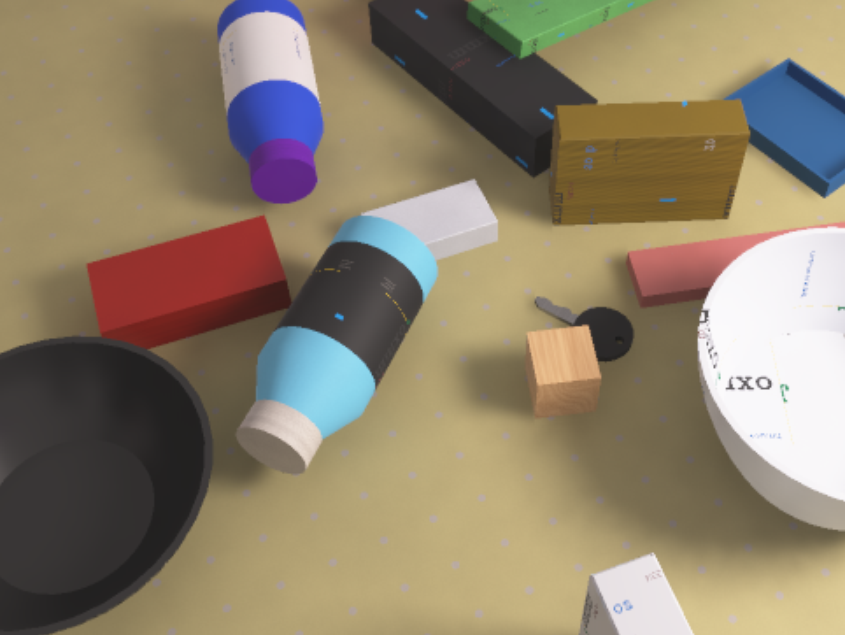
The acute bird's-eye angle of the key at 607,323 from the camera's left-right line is 14 deg.
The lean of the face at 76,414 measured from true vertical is 48 deg.
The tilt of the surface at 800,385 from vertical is 90 deg.
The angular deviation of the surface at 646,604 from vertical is 90 deg.
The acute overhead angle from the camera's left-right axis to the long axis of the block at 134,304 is 19 deg.
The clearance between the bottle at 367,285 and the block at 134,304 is 1.3 cm.
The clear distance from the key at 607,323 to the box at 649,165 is 4.4 cm.
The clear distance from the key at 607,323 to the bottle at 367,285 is 4.5 cm.
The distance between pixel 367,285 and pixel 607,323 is 11.0 cm.
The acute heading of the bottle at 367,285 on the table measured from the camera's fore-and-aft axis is 28 deg.
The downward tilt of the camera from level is 54 deg.
